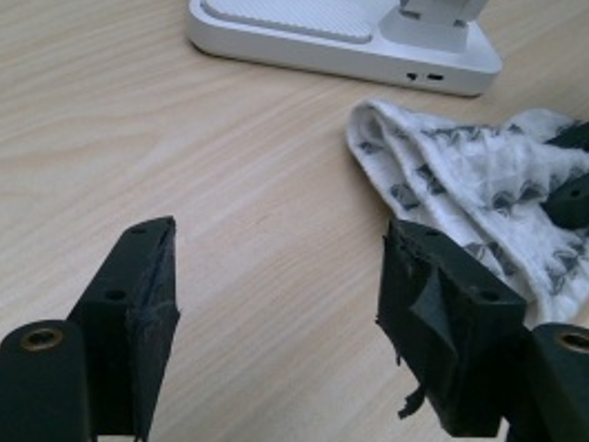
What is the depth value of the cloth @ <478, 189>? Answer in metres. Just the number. 0.188
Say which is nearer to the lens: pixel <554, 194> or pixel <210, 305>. pixel <210, 305>
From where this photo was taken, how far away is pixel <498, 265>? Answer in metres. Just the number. 0.176
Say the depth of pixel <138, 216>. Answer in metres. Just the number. 0.173
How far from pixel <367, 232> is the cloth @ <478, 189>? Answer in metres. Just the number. 0.043
